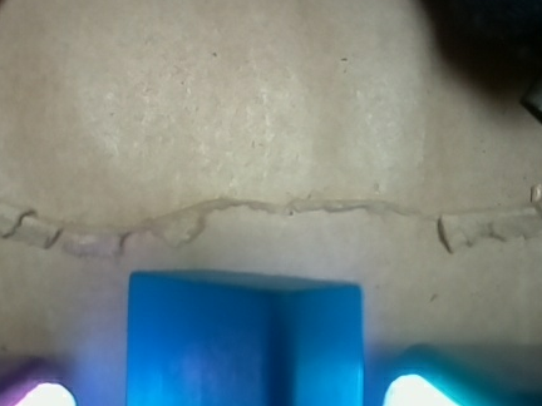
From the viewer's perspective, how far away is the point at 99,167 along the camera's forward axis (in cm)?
8.2

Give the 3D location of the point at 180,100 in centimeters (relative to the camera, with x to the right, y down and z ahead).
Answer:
(-1.9, -2.1, 8.6)

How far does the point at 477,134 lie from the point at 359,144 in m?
0.024

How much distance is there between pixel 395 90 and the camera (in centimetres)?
9.0

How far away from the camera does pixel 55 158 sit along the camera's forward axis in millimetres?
81

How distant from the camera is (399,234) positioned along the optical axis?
8.6 centimetres

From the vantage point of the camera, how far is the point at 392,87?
0.090m

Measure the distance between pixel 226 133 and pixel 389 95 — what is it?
3.4 cm

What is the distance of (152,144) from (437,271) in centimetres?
6.3

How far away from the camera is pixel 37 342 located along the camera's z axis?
0.237 feet

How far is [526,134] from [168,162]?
0.074 m

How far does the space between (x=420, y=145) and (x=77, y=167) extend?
71 mm

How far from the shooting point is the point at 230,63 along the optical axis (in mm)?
88

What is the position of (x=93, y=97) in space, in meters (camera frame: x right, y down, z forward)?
(-0.036, -0.022, 0.083)

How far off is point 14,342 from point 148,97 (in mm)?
56

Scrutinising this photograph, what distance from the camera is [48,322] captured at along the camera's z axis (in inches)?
2.87

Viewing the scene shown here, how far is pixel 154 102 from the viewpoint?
0.279 feet

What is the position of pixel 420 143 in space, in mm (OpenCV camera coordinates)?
(31, -12, 90)
